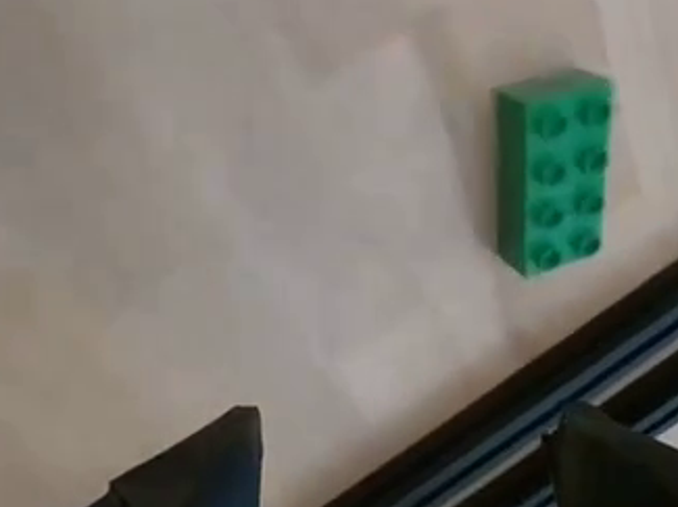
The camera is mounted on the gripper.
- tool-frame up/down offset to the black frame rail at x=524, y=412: 8.0 centimetres down
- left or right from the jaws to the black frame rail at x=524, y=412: Right
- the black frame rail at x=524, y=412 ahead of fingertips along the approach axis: 15.0 centimetres
